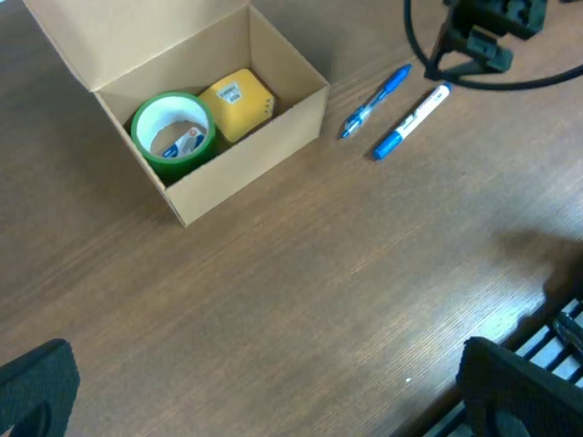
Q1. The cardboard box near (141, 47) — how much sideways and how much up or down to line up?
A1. Go 0.131 m left and 0.054 m up.

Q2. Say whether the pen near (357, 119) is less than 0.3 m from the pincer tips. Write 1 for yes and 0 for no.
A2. 0

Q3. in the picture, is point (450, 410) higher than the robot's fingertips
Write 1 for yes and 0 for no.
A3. 0.

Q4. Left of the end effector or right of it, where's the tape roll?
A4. I'm going with left.

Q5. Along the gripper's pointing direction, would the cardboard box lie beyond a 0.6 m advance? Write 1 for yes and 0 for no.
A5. 0

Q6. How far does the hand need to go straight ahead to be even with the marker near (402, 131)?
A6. The marker near (402, 131) is 0.392 m ahead.

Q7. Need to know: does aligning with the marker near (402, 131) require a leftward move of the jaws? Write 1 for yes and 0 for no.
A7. 0

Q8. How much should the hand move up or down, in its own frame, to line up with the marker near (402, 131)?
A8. Go 0.039 m down.

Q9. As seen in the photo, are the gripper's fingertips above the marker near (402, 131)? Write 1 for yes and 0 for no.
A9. 0.

